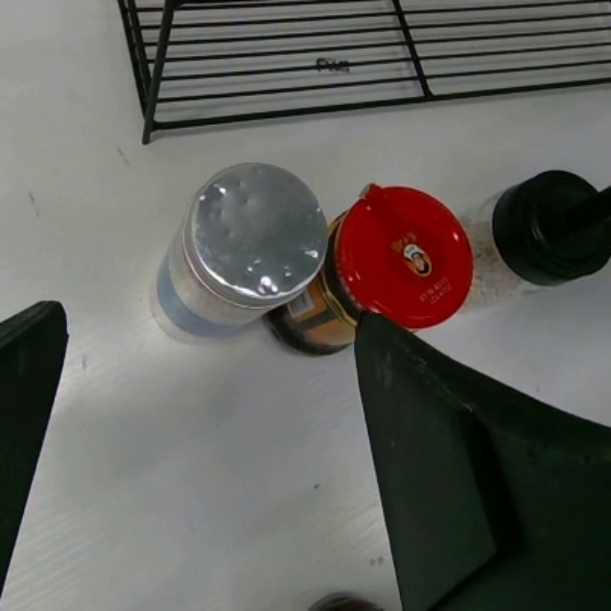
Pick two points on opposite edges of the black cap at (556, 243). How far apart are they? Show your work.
True size ≈ 6.2 cm
Opposite edges: (546, 285), (573, 174)
Size in the image = √((573 - 546)² + (285 - 174)²) = 114 px
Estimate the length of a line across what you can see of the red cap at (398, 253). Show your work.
True size ≈ 6.5 cm
Opposite edges: (341, 228), (470, 285)
Size in the image = √((470 - 341)² + (285 - 228)²) = 141 px
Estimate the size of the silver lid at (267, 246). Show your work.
True size ≈ 5.6 cm
Opposite edges: (205, 184), (306, 285)
Size in the image = √((306 - 205)² + (285 - 184)²) = 143 px
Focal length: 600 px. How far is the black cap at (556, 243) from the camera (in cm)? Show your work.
Distance from the camera = focal length · true size / size in the image = 600 · 6.2 / 114 = 32.6 cm
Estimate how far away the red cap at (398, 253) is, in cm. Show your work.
Distance from the camera = focal length · true size / size in the image = 600 · 6.5 / 141 = 27.7 cm
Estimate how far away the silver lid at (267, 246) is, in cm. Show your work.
Distance from the camera = focal length · true size / size in the image = 600 · 5.6 / 143 = 23.5 cm
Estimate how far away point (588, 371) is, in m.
0.425
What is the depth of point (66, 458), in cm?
33.3
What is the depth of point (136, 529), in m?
0.331
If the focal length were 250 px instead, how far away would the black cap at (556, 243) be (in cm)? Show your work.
Distance from the camera = focal length · true size / size in the image = 250 · 6.2 / 114 = 13.6 cm
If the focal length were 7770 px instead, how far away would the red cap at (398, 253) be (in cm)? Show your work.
Distance from the camera = focal length · true size / size in the image = 7770 · 6.5 / 141 = 358.2 cm
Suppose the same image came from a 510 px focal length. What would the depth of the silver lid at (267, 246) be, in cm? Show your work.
Distance from the camera = focal length · true size / size in the image = 510 · 5.6 / 143 = 20.0 cm
